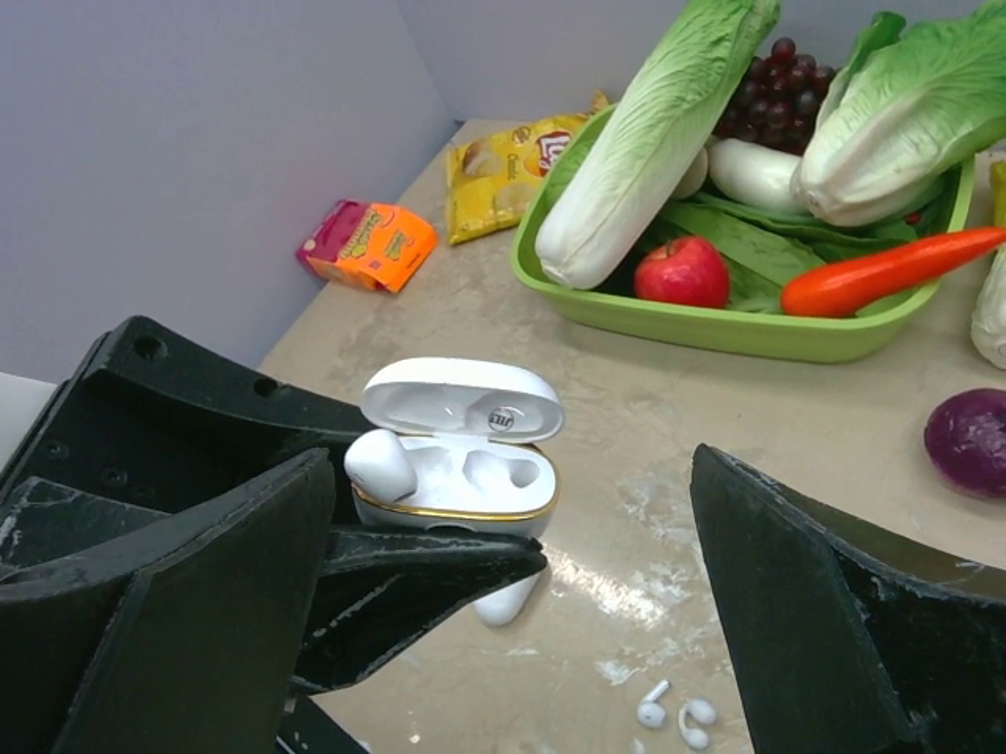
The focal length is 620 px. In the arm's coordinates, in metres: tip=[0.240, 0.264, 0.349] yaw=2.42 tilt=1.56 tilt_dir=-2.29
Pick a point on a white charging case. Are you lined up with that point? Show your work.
White charging case: at (466, 417)
Going straight down, the gripper lands at: (527, 485)
Offset right in the picture ≈ -0.013 m
Offset up in the picture ≈ 0.018 m
Picture right, in the arm's axes = (cos(yaw), sin(yaw)) = (cos(2.42), sin(2.42)) = (-0.751, 0.661)
Picture up, in the arm's axes = (-sin(yaw), cos(yaw)) = (-0.661, -0.751)
Move = offset right · picture right + offset up · picture up = -0.013 · (-0.751, 0.661) + 0.018 · (-0.661, -0.751) = (-0.002, -0.022) m
Goal = tip + move = (0.240, 0.264) + (-0.002, -0.022) = (0.238, 0.242) m
Distance to move = √((-0.002)² + (-0.022)²) = 0.022 m
Lined up (within 0.02 m)? 0.022 ≥ 0.02, so no
